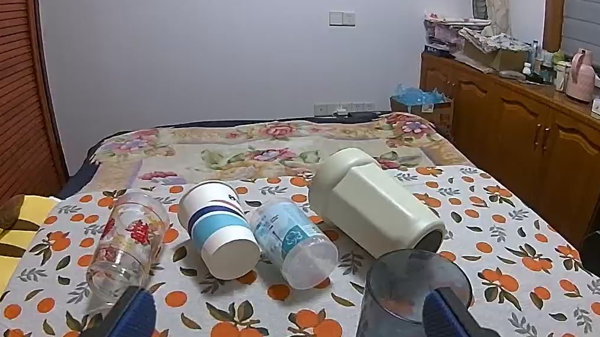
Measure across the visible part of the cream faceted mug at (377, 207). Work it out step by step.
Real span: about 7.6 cm
Edges: (350, 238), (400, 182)
Span in the image = sqrt((400 - 350)^2 + (238 - 182)^2) = 75 px
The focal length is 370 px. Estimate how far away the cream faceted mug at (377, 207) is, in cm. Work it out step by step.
Distance from the camera = focal length * real span / span in the image = 370 * 7.6 / 75 = 37.5 cm
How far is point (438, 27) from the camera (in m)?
2.072
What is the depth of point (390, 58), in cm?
231.2
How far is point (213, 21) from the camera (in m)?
2.002
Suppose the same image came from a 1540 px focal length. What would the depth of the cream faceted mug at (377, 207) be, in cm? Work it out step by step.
Distance from the camera = focal length * real span / span in the image = 1540 * 7.6 / 75 = 156.1 cm
